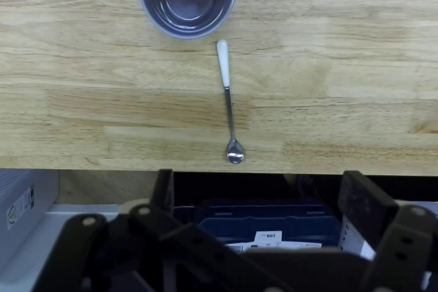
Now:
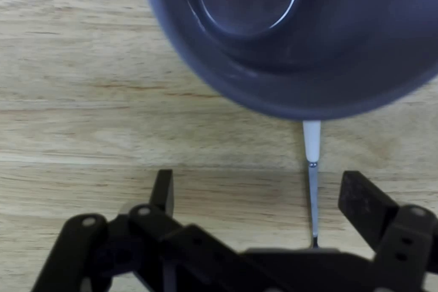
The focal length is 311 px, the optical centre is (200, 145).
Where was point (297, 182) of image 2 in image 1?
[220, 99]
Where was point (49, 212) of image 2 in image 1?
[87, 116]
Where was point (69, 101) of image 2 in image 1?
[101, 52]
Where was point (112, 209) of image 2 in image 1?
[121, 115]
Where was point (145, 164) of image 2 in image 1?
[140, 88]
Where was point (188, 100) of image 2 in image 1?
[162, 53]
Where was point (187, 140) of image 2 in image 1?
[161, 75]
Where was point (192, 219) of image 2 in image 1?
[165, 121]
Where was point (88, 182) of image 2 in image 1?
[109, 98]
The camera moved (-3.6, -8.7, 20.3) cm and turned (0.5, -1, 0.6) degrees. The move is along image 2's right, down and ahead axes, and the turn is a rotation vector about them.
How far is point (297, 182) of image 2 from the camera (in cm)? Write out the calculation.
In image 1: (220, 99)
Lens distortion: small
Corrected for the turn = (220, 99) rotated by (-0.5, 1, -0.6) degrees = (225, 101)
Parallax in y = 101 − 182 = -81 px
Pixels from centre = 101 − 145 = -44 px
Depth = (focal length × move down − pixels from centre × move ahead) ÷ parallax = (311 × (-8.7) − (-44) × 20.3) ÷ (-81) = (-2705.7 − (-893.2)) ÷ (-81) = -1812.5 ÷ (-81) = 22.4 cm
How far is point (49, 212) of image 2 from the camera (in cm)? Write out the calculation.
In image 1: (87, 116)
Lens distortion: small
Corrected for the turn = (87, 116) rotated by (-0.5, 1, -0.6) degrees = (93, 120)
Parallax in y = 120 − 212 = -92 px
Pixels from centre = 120 − 145 = -25 px
Depth = (focal length × move down − pixels from centre × move ahead) ÷ parallax = (311 × (-8.7) − (-25) × 20.3) ÷ (-92) = (-2705.7 − (-507.5)) ÷ (-92) = -2198.2 ÷ (-92) = 23.9 cm
